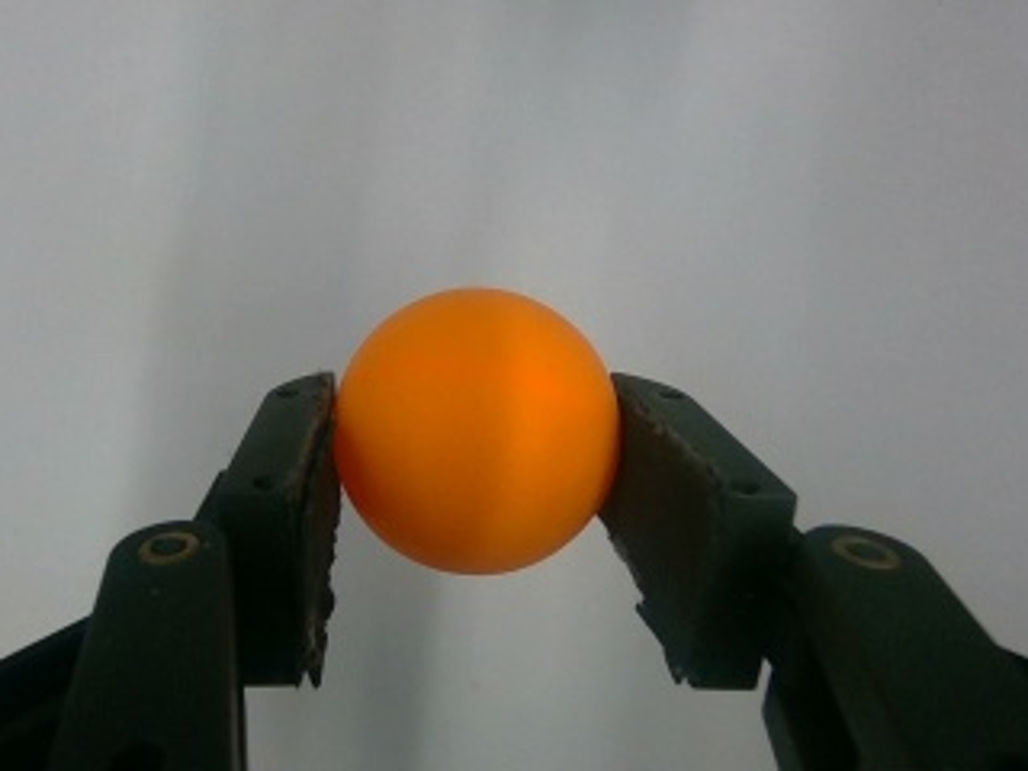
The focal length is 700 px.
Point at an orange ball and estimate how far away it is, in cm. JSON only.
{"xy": [473, 399], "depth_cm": 7.6}
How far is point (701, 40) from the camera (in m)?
0.218
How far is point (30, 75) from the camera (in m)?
0.261
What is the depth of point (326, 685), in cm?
21.9
